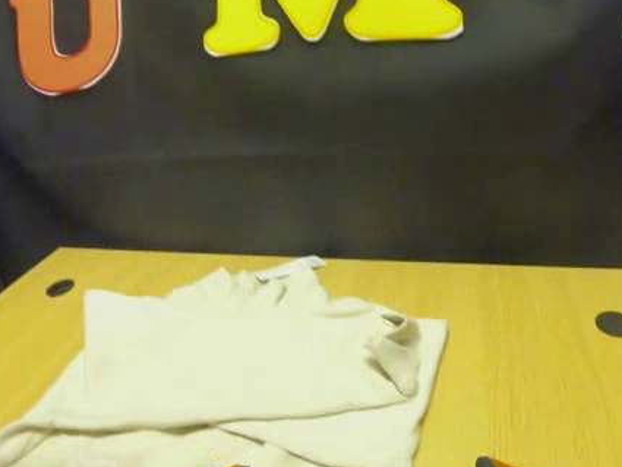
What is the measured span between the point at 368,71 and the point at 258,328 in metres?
0.397

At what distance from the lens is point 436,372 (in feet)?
1.468

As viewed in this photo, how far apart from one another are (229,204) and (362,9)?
1.284ft

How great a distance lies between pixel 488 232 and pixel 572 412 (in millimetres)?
344

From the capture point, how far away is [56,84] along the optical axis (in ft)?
2.415

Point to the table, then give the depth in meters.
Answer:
(594, 436), 0.323 meters

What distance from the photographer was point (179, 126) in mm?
709

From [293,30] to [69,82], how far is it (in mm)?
430

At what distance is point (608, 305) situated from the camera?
51.1cm

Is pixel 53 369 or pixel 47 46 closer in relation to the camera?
pixel 53 369

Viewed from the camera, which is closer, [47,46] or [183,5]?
[183,5]

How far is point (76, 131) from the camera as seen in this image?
0.767 meters

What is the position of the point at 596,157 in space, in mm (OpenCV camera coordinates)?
(378, -125, 543)

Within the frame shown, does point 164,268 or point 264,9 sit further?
point 164,268

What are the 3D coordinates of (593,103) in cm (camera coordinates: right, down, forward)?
(35.7, -20.2, 51.1)

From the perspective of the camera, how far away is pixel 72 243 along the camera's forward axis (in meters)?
0.896

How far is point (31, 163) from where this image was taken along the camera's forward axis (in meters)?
0.832

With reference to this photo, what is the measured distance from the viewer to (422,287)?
0.619 meters
